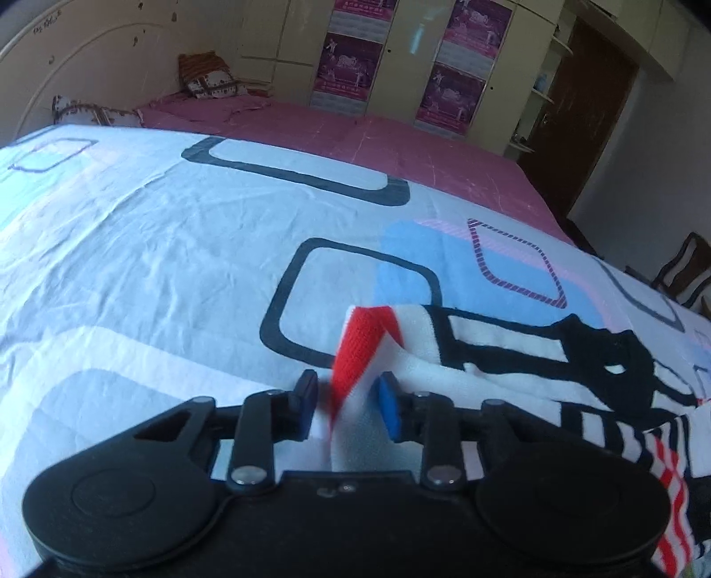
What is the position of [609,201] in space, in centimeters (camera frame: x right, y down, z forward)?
(247.7, -94.9, 230.1)

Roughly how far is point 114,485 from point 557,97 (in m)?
3.293

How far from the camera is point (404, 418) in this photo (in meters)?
0.099

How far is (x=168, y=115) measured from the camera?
39.08 inches

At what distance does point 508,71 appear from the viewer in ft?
5.536

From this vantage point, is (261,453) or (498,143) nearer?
(261,453)

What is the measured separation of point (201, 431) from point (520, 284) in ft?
0.921

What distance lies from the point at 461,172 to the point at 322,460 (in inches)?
51.86

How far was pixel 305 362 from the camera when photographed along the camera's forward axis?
0.165m

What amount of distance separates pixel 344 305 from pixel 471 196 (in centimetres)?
100.5

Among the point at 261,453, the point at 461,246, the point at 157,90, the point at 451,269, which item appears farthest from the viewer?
the point at 157,90

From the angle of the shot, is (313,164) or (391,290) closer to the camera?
(391,290)

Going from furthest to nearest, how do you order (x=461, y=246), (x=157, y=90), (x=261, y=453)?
(x=157, y=90), (x=461, y=246), (x=261, y=453)

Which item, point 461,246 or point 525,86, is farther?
point 525,86

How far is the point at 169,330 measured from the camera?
0.155 metres

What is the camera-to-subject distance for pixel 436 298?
22.6 cm

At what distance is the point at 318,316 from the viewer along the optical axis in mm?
189

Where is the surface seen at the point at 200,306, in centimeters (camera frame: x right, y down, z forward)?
(-8.2, 0.3, 17.1)

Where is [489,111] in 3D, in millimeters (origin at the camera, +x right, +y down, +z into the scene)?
(1014, -1363, 1928)

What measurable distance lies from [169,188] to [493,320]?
0.280 meters

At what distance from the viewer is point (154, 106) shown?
1.017 meters

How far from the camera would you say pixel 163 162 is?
273 mm

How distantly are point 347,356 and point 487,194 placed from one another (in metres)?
1.163
